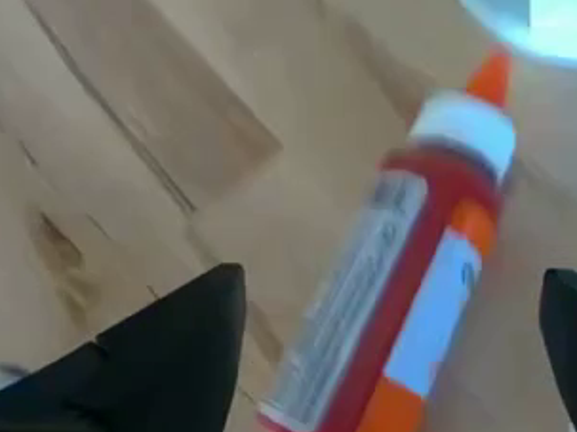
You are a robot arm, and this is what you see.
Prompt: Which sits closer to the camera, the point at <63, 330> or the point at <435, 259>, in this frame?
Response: the point at <435, 259>

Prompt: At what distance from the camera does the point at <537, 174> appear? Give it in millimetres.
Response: 171 mm

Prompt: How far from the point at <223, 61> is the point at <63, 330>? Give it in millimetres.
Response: 110 mm

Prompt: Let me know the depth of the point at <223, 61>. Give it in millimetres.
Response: 235 mm

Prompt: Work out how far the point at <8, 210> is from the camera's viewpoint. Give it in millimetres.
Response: 238 mm

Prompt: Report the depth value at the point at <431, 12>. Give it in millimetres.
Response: 211 mm

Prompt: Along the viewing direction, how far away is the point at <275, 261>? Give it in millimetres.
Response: 189 mm

